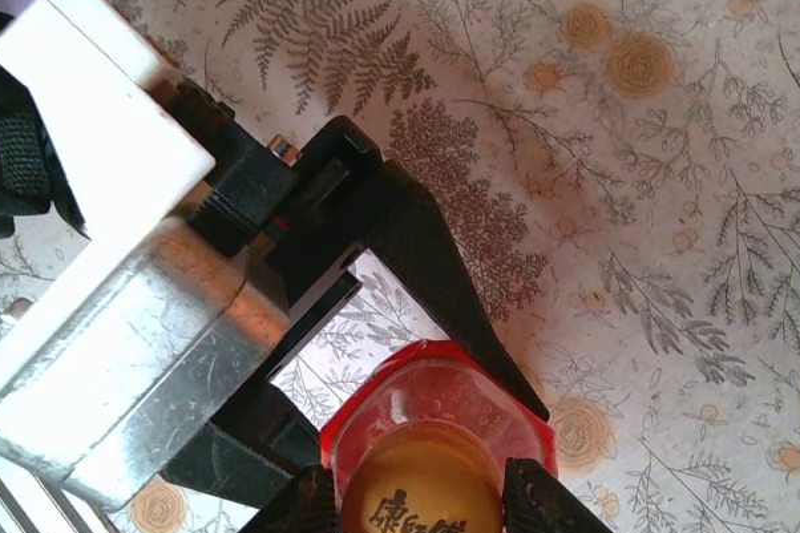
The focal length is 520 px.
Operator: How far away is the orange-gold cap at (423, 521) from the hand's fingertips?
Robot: 0.8 centimeters away.
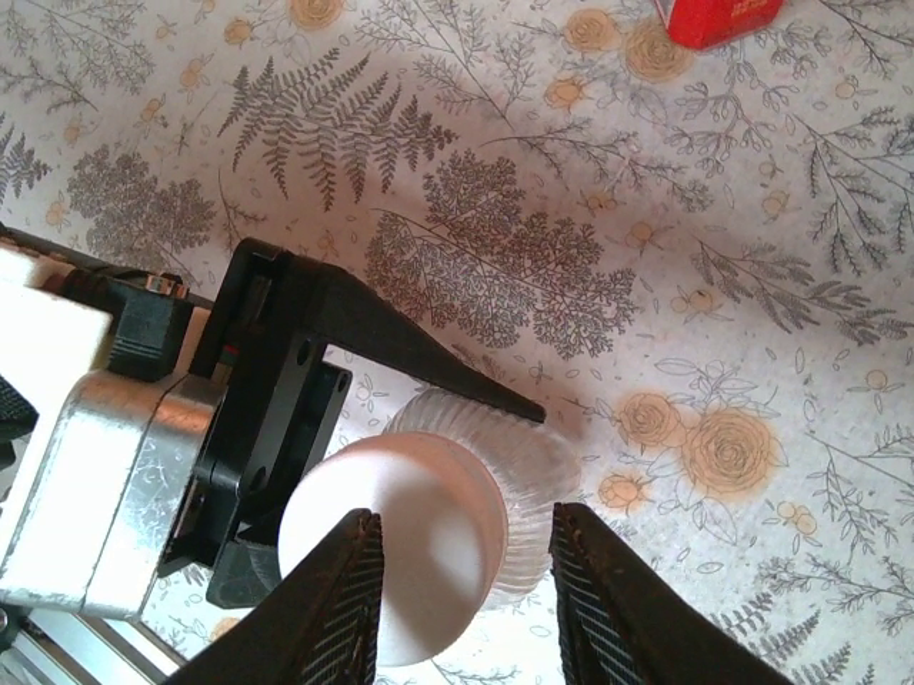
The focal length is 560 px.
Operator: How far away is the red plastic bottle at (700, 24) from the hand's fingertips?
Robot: 28.8 centimeters away.
